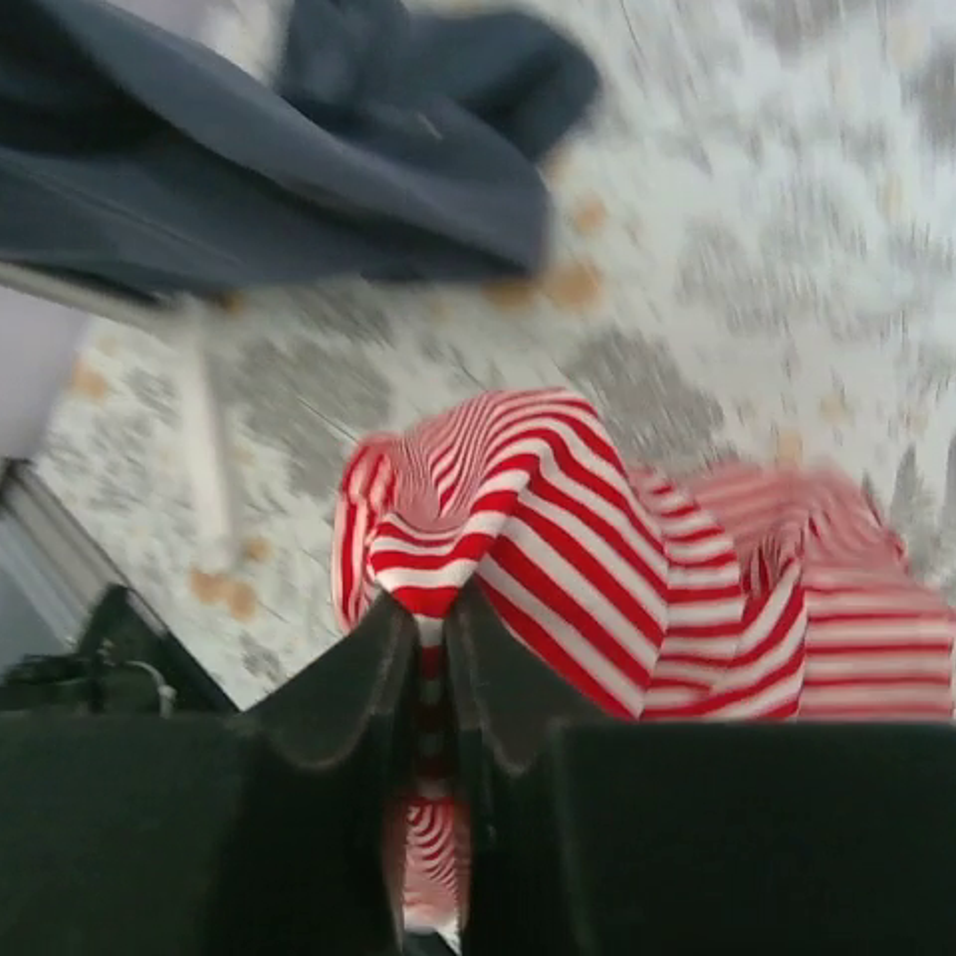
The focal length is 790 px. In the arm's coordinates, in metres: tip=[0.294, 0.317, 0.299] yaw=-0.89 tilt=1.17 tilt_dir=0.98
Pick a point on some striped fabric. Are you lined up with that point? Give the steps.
Striped fabric: pixel (600, 586)
Spot straight below the gripper: (762, 627)
Offset right in the picture ~ 0.028 m (as if seen from straight overhead; perspective puts the point's pixel left of the landing spot)
Offset up in the picture ~ -0.001 m
Picture right, in the arm's axes = (cos(yaw), sin(yaw)) = (cos(-0.89), sin(-0.89)) = (0.629, -0.777)
Picture up, in the arm's axes = (-sin(yaw), cos(yaw)) = (0.777, 0.629)
Move = offset right * picture right + offset up * picture up = 0.028 * (0.629, -0.777) + (-0.001) * (0.777, 0.629) = (0.017, -0.022) m
New position = tip + move = (0.294, 0.317) + (0.017, -0.022) = (0.311, 0.295) m
Distance to move = sqrt(0.017**2 + (-0.022)**2) = 0.028 m
Lined up (within 0.02 m)? 0.028 >= 0.02, so no
